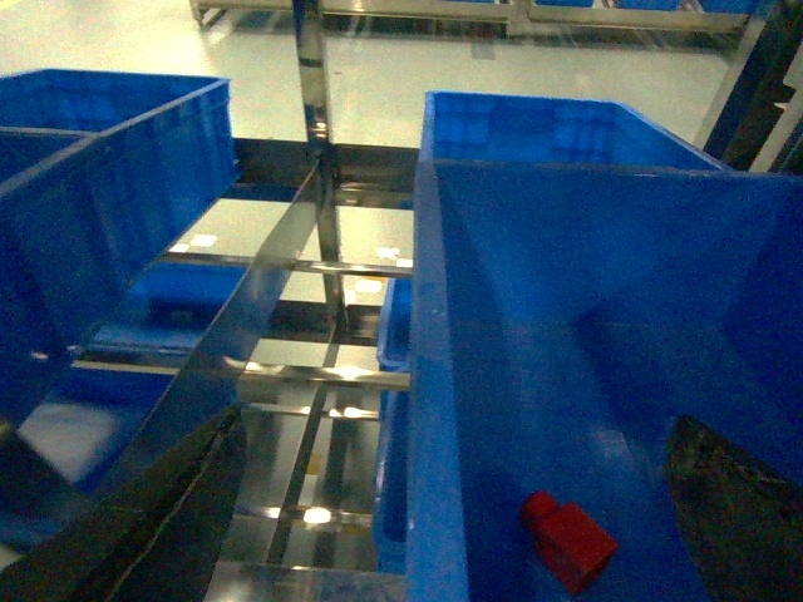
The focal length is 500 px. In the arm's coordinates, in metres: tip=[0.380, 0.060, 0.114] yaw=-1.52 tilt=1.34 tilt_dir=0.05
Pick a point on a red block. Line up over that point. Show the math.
Red block: at (569, 538)
Spot straight below the gripper: (433, 565)
Gap right in the picture ≈ 0.091 m
Gap up in the picture ≈ 0.068 m
Picture right, in the arm's axes = (cos(yaw), sin(yaw)) = (cos(-1.52), sin(-1.52)) = (0.051, -0.999)
Picture up, in the arm's axes = (-sin(yaw), cos(yaw)) = (0.999, 0.051)
Move = gap right × picture right + gap up × picture up = 0.091 × (0.051, -0.999) + 0.068 × (0.999, 0.051) = (0.073, -0.087) m
Goal = tip + move = (0.380, 0.060) + (0.073, -0.087) = (0.453, -0.027) m
Distance to move = √(0.073² + (-0.087)²) = 0.114 m
Already lined up (within 0.02 m)? 0.114 ≥ 0.02, so no
